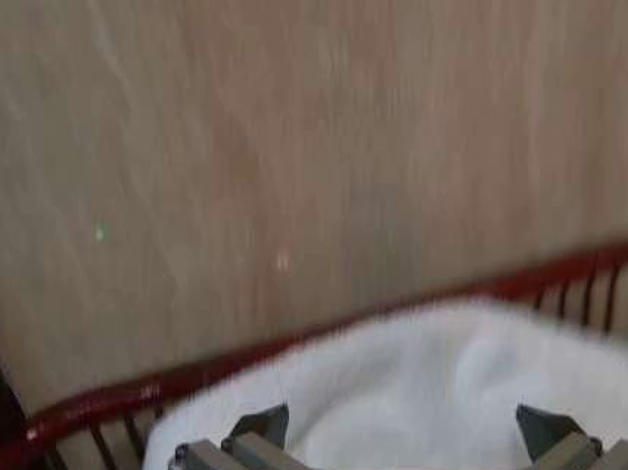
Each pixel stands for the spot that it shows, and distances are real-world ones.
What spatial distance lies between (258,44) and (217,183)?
0.197 feet

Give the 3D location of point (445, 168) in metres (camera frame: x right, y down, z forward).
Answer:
(0.079, -0.030, 0.275)

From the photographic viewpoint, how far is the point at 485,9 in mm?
244

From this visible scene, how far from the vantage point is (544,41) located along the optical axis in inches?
9.91

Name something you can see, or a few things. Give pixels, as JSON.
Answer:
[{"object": "towel", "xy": [419, 349]}]

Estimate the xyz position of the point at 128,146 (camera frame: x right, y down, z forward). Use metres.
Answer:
(-0.092, -0.033, 0.256)

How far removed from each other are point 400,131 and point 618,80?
13.3 centimetres

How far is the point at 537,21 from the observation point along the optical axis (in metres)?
0.247

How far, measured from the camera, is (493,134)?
0.269 meters

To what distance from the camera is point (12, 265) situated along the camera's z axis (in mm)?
272

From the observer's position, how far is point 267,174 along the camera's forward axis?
268 mm

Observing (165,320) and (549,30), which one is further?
(165,320)

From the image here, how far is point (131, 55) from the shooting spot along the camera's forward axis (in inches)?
9.48

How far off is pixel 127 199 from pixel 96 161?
2.0cm

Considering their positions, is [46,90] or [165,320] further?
[165,320]

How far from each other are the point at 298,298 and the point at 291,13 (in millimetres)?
124

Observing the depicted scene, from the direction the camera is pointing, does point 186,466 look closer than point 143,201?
Yes

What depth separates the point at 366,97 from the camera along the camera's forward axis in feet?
0.844
